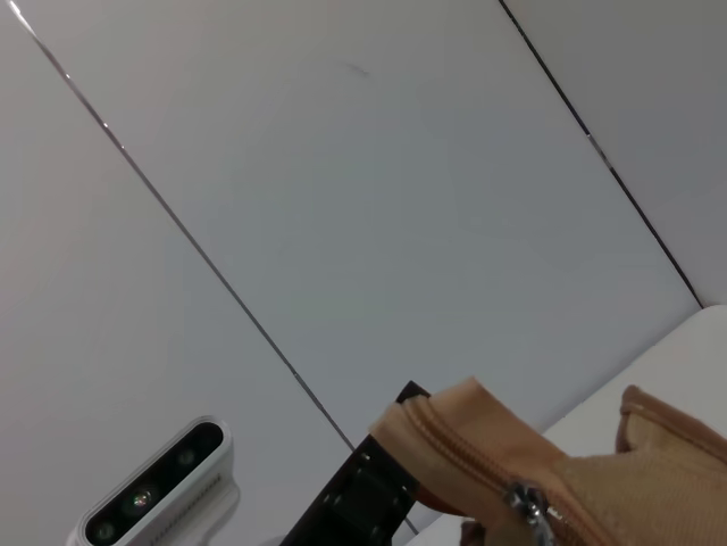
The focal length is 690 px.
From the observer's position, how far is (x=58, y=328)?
0.661 metres

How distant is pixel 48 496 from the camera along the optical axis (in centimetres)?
66.7

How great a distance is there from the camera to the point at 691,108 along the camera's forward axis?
57.5 centimetres

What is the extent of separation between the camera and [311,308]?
69.3 cm

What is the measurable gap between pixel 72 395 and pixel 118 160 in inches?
9.01

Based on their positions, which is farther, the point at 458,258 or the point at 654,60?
the point at 458,258

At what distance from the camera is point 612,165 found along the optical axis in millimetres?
723

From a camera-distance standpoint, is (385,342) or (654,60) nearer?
(654,60)

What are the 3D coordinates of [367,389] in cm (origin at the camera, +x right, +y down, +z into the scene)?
(-0.4, 11.8, 70.5)

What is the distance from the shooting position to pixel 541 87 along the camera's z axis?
0.714m

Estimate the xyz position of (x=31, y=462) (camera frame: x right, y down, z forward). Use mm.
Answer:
(-324, 179, 663)

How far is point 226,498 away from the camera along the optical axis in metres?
0.340

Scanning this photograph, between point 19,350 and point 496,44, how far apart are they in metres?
0.555

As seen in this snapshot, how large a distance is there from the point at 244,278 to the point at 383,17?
29.4 centimetres

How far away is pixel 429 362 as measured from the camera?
0.712 metres

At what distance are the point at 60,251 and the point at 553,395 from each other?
20.28 inches

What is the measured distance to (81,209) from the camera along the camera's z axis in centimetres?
65.9

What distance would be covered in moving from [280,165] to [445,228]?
18.0cm

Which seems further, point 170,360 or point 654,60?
point 170,360

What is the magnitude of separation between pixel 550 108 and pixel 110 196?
17.66 inches

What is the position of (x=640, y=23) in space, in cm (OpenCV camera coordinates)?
(21.8, -20.4, 56.3)
